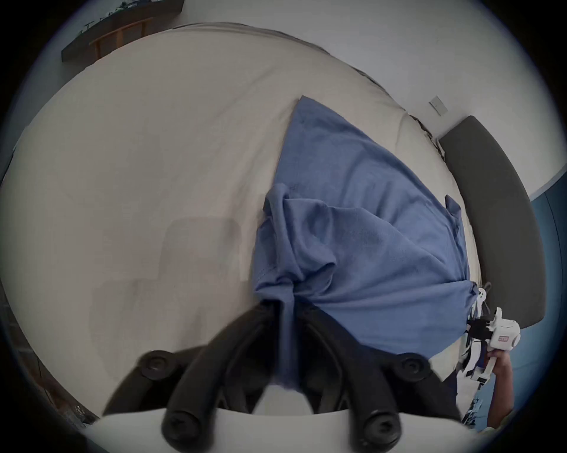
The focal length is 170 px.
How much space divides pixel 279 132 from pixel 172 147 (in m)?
0.11

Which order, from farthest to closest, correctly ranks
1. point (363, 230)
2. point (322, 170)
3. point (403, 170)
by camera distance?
point (403, 170) → point (322, 170) → point (363, 230)

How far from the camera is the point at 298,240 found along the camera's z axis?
0.414 feet

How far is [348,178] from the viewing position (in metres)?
0.18

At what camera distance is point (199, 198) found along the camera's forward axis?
11.1 cm

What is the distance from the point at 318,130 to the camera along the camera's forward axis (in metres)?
0.19

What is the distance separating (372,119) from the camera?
301mm

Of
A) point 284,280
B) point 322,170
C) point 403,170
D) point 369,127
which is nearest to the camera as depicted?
point 284,280

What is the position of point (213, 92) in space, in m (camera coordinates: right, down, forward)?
(-0.086, -0.165, 0.149)

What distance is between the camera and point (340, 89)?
1.021 ft

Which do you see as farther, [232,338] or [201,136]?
[201,136]

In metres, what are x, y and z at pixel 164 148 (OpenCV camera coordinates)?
(-0.100, -0.065, 0.107)

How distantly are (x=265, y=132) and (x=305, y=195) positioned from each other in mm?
77

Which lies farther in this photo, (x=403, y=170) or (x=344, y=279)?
(x=403, y=170)

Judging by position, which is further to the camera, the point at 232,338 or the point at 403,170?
the point at 403,170

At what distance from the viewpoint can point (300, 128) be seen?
182 millimetres

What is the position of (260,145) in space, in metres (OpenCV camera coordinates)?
(-0.021, -0.077, 0.145)

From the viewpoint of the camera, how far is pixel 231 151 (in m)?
0.13

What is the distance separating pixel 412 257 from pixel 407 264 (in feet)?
0.04

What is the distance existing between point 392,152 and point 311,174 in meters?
0.23

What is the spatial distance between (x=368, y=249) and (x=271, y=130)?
15.1cm

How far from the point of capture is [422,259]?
5.81 inches

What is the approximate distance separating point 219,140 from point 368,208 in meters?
0.17
